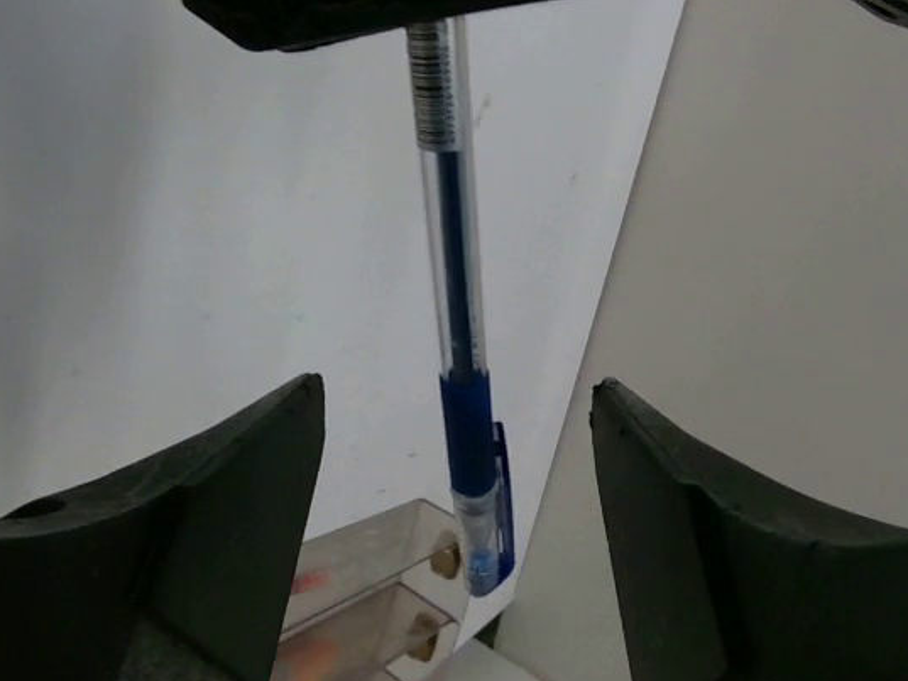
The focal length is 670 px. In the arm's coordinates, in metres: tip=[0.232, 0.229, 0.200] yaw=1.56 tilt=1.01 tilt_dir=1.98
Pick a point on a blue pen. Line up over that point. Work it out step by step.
Blue pen: pixel (472, 436)
Going straight down, the gripper lands at: (48, 212)
Gap right in the picture: about -0.009 m, after correcting for the viewing angle (in raw pixels, the point is right of the landing spot)
Gap up in the picture: about -0.002 m
Picture right, in the arm's axes = (cos(yaw), sin(yaw)) = (cos(1.56), sin(1.56)) = (0.011, 1.000)
Picture up, in the arm's axes = (-sin(yaw), cos(yaw)) = (-1.000, 0.011)
Move = gap right * picture right + gap up * picture up = -0.009 * (0.011, 1.000) + (-0.002) * (-1.000, 0.011) = (0.002, -0.009) m
Goal = tip + move = (0.232, 0.229) + (0.002, -0.009) = (0.234, 0.220) m
Distance to move = sqrt(0.002^2 + (-0.009)^2) = 0.009 m
Lined up already (within 0.02 m)? 0.009 < 0.02, so yes
